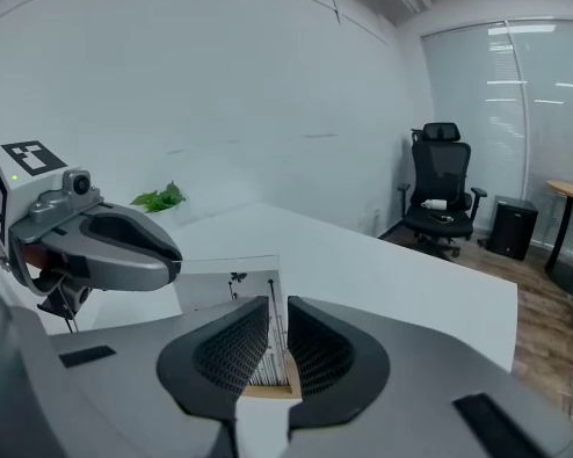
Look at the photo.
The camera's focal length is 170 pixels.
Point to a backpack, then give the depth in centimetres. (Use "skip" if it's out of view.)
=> skip
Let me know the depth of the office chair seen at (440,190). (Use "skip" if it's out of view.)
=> ~117.4 centimeters
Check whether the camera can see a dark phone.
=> no
